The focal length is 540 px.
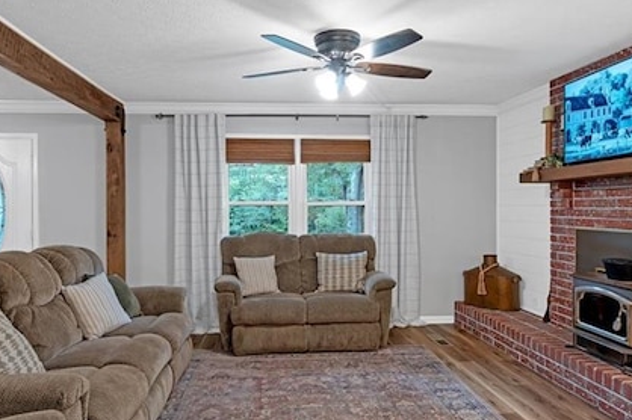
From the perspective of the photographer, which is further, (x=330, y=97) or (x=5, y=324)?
(x=330, y=97)

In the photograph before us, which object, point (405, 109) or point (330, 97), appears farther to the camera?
point (405, 109)

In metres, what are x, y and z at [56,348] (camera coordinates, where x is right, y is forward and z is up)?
(-1.41, 2.91, -0.75)

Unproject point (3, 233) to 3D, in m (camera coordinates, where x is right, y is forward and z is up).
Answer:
(-3.18, 5.45, -0.24)

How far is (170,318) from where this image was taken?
389cm

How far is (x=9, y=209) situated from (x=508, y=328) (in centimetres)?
490

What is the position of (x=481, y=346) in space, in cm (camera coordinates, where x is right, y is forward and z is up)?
(148, 489, -123)

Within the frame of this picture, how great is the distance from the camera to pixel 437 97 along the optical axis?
17.9 ft

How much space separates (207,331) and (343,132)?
8.29 feet

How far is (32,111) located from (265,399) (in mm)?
3888

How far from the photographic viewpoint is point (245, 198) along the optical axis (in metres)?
5.81

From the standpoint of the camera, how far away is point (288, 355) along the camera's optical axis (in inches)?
180

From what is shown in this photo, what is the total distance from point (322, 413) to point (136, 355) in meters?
1.18

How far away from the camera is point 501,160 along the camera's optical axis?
590 cm

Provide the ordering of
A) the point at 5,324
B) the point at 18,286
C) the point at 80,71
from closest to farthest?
the point at 5,324, the point at 18,286, the point at 80,71

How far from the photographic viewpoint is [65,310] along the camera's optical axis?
3.24 meters

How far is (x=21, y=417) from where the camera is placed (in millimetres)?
1634

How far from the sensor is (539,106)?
16.9 ft

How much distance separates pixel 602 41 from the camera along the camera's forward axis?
3.70m

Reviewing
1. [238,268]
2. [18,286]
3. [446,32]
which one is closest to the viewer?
[18,286]

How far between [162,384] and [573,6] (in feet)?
10.6

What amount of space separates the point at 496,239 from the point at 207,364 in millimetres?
3412
